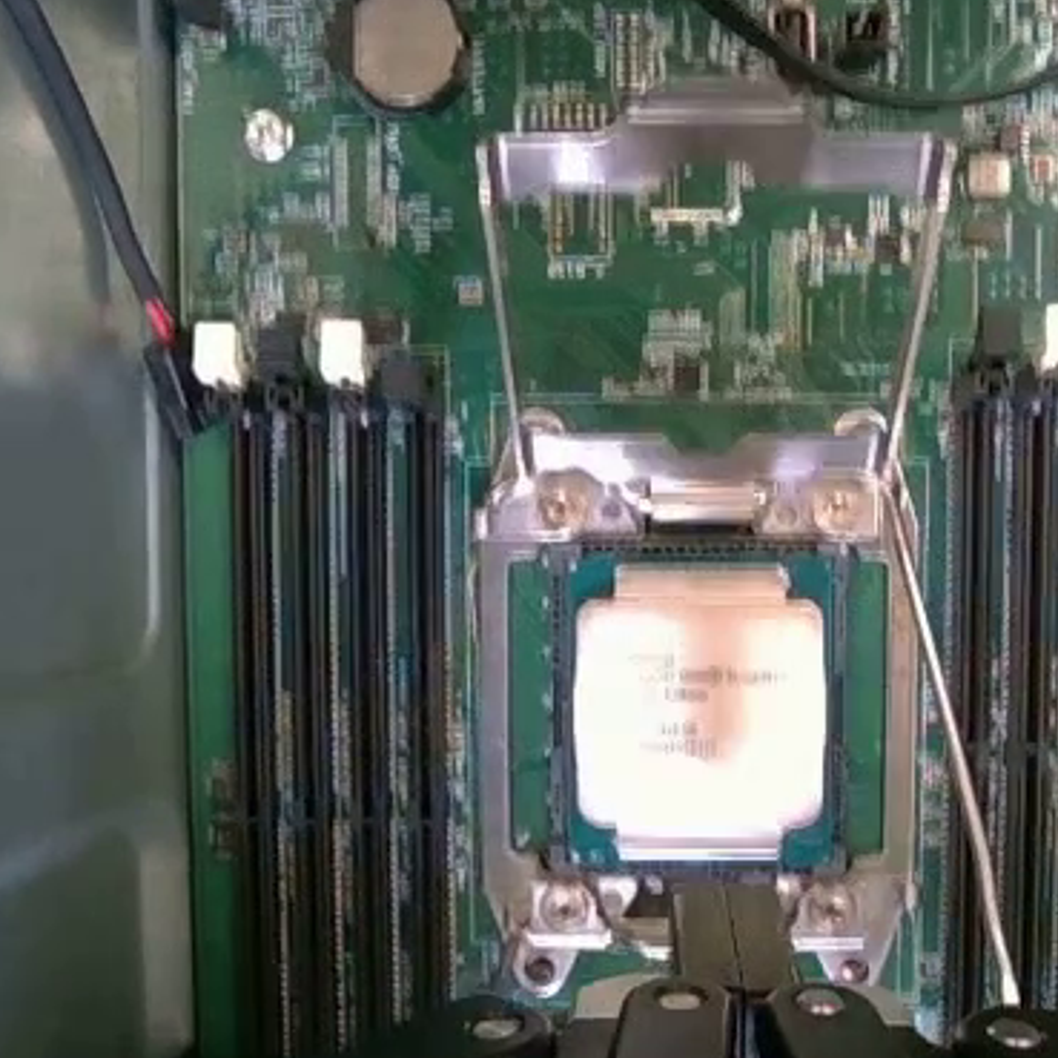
Question: Hey, how wide's the cpu, in centimetres? Digits only.
Answer: 4.3

Question: Estimate the distance from the camera to the green circuit board. Measure in centimetres. Digits only.
Answer: 19.7

